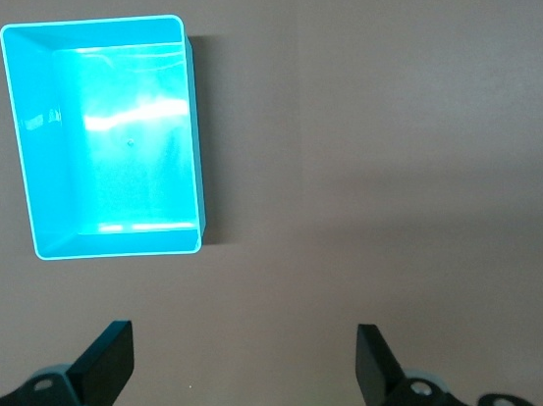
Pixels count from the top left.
### what's the real distance point (147,66) to point (541,44)
Report lengths in mm.
618

### Taking depth into account, what's the distance between point (341,267) and point (509,287), in mm?
298

### How much distance lies between point (464,145) and point (35,342), point to point, in mm?
812

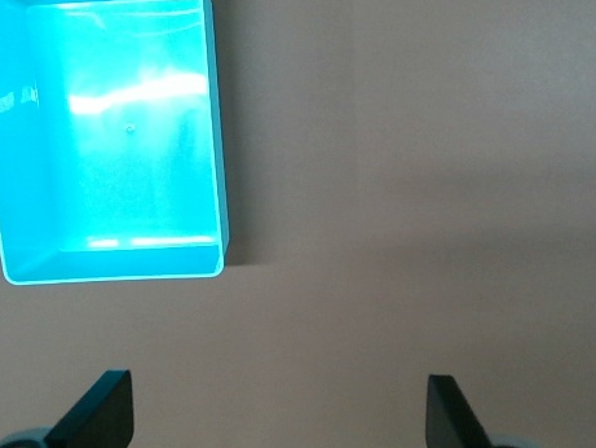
### what's the real distance point (261,387) to point (560,60)
Report lengths in mm.
560

### Taking depth into account, what's the distance between point (450,102) and point (180,288), in mm?
410

### How much distance lies between point (123,436) and point (63,101), point to point, in mm?
557

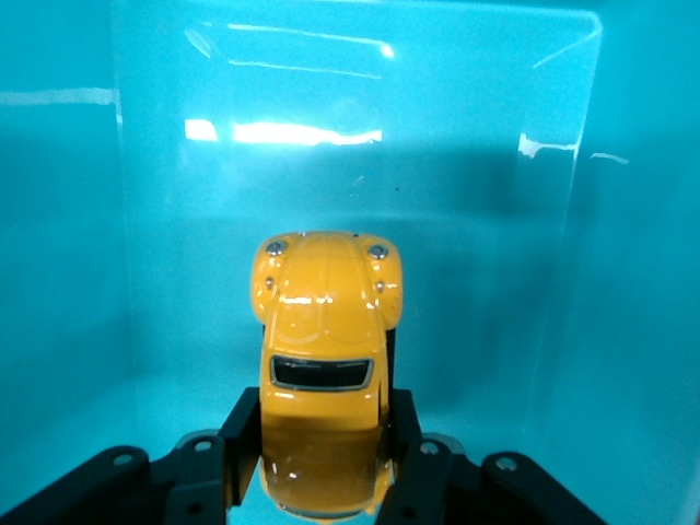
### what's the real distance point (417,53) to point (84,456)
Report lengths in mm.
245

### Taking depth into account, what's the distance between point (368,236) and point (310,288), in mm?
29

### How much distance lies between point (401,434) and point (369,422), point to point, in mm?
10

